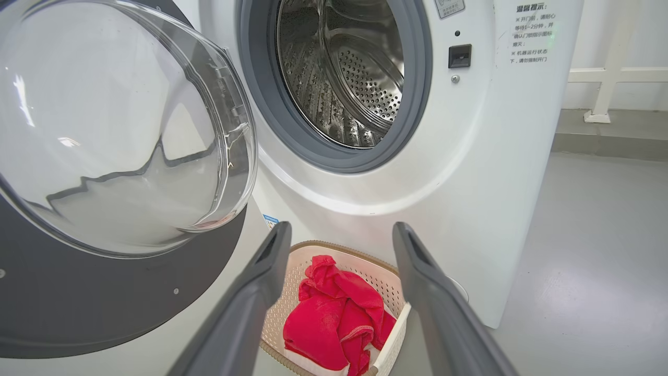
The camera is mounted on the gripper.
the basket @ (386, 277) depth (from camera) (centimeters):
52
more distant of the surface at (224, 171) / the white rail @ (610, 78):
white rail @ (610, 78)
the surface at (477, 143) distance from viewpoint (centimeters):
31
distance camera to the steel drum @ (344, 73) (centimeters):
77
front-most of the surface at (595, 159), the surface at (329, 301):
surface at (329, 301)
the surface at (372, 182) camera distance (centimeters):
47
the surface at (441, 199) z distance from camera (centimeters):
38
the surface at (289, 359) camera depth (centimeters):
48
